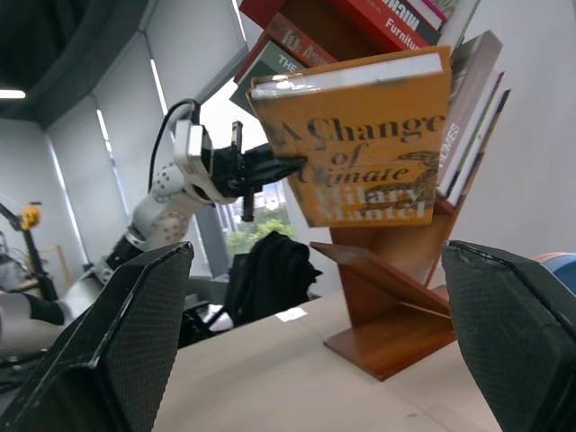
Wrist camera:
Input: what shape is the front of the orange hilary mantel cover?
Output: roughly rectangular
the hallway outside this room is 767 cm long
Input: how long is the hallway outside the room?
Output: the hallway is 767 cm long.
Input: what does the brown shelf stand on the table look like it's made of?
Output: wood
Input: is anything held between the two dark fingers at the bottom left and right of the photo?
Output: no, nothing
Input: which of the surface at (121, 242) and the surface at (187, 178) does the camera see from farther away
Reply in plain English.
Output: Between the surface at (187, 178) and the surface at (121, 242), the one that lies farther from the camera is the surface at (121, 242).
